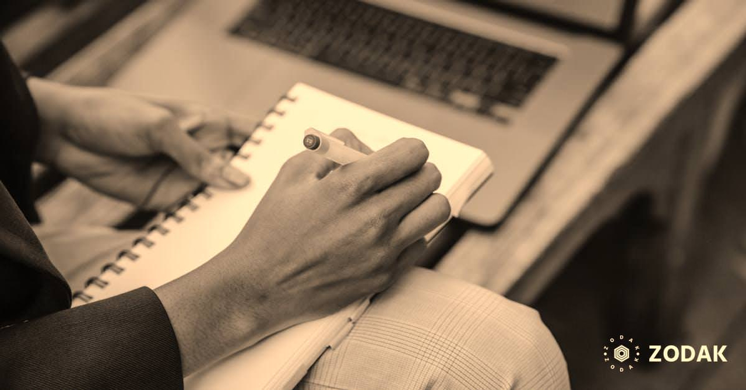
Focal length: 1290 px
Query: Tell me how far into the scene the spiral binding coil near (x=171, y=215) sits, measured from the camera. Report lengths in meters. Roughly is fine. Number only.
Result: 0.87
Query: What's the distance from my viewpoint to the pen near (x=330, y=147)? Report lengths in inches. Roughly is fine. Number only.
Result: 30
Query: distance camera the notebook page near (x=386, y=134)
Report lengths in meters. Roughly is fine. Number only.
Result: 0.86
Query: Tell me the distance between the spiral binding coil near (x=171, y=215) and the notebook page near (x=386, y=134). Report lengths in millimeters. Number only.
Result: 156
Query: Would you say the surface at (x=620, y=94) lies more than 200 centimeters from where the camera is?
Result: No.
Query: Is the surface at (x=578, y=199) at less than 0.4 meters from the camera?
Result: No.
